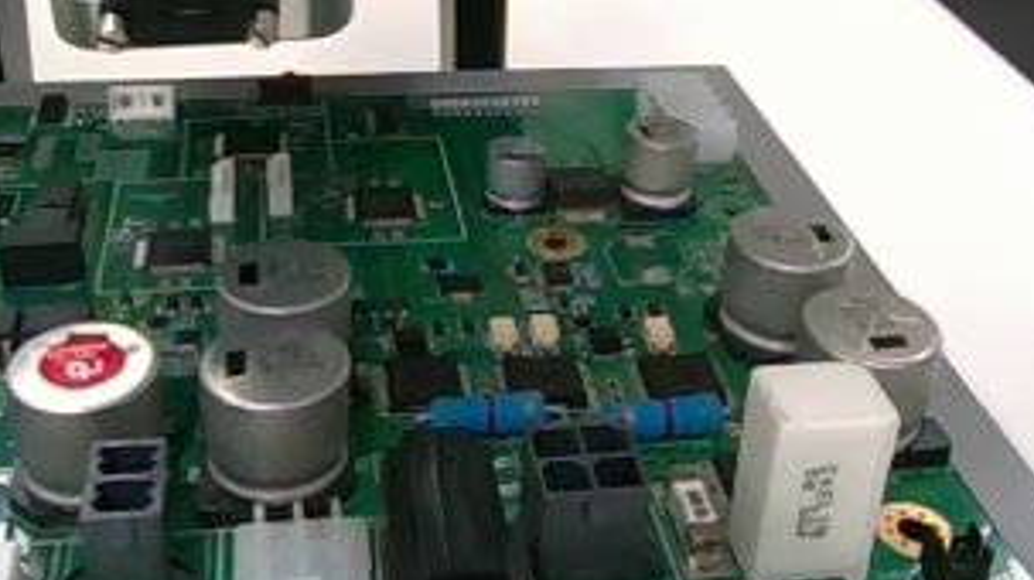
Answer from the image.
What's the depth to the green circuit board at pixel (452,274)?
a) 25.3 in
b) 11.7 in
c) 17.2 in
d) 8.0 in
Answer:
d
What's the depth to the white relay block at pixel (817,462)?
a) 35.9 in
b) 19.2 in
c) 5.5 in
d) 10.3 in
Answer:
c
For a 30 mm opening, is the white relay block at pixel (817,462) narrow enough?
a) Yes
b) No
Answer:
a
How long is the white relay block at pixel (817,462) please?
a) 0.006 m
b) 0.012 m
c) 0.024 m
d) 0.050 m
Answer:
c
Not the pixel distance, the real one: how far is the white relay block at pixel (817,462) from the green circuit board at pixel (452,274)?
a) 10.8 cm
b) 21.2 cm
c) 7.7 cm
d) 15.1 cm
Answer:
c
